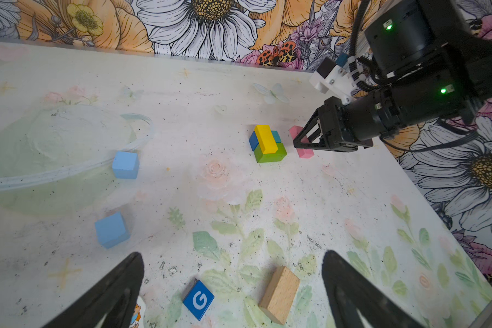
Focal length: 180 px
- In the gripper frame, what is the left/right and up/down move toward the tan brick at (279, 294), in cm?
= 6.5 right; 18.5 down
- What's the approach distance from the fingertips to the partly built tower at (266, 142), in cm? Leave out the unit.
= 28.5
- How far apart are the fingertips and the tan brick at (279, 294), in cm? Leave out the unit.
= 21.5
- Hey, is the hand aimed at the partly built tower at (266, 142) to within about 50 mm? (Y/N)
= N.
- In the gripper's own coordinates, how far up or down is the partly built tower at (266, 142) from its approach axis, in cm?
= 5.4 down
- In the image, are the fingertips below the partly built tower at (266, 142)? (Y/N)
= Y.
